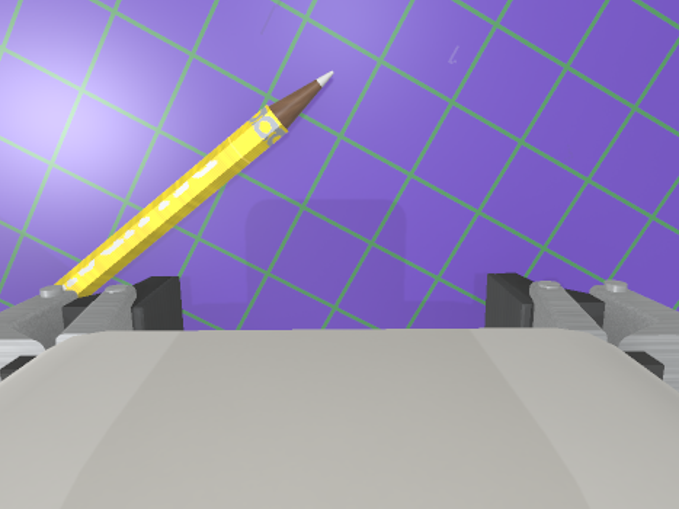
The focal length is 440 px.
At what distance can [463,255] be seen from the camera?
0.429ft

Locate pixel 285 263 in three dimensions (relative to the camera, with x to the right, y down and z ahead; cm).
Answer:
(-1.6, 0.2, 13.0)

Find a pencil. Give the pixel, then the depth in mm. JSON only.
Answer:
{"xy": [189, 191], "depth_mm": 116}

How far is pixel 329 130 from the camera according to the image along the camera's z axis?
121mm

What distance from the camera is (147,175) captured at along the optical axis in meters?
0.123

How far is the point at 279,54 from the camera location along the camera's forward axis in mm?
115

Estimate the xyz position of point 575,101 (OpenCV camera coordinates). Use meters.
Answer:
(0.065, -0.043, 0.120)

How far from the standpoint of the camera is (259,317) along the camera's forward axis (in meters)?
0.135

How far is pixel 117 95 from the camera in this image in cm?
11.7

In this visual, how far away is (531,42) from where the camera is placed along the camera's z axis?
0.379 ft

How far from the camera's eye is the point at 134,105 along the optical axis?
118 millimetres
